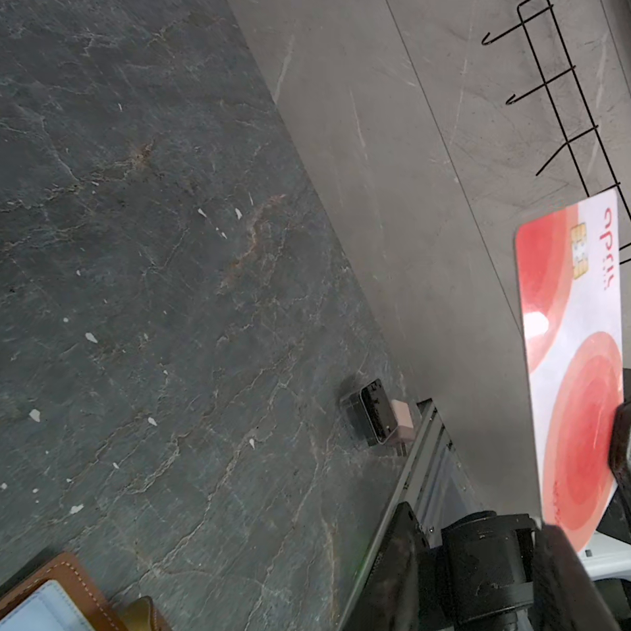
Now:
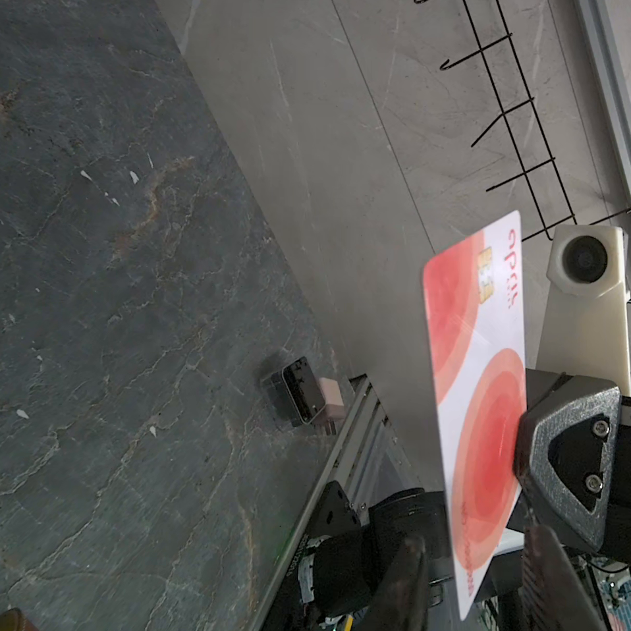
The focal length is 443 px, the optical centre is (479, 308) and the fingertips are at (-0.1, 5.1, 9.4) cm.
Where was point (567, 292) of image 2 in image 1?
out of view
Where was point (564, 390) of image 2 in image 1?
out of view
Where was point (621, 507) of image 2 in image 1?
out of view
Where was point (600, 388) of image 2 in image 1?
out of view
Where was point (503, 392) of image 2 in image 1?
[598, 377]
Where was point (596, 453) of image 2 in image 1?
out of view
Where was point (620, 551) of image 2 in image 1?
out of view
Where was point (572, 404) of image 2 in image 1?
out of view
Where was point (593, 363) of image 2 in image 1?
out of view
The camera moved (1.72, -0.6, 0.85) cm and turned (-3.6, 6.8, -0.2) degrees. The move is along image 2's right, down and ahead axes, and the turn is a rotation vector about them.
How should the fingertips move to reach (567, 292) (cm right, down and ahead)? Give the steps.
Match in image 1: out of view, so can't triangulate
Estimated depth ≈ 21.8 cm
Right of the camera = (x - centre x) × depth / focal length = (567 - 479) × 21.8 / 443 = 4.3 cm
Down from the camera = (y - centre y) × depth / focal length = (292 - 308) × 21.8 / 443 = -0.8 cm
From the fingertips = (right, down, depth) - fingertips = (4.3, -0.8, 21.8) - (-0.1, 5.1, 9.4) = (4.4, -5.9, 12.4) cm
Is that point where the fingertips would close? no
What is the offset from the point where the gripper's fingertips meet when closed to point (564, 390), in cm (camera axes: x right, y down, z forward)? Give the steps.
Match in image 1: out of view, so can't triangulate
Estimated depth ≈ 17.9 cm
Right of the camera ≈ 3.5 cm
Down from the camera ≈ 3.1 cm
From the fingertips = (right, down, depth) - fingertips = (3.5, 3.1, 17.9) - (-0.1, 5.1, 9.4) = (3.6, -2.0, 8.5) cm
Is that point where the fingertips would close? no
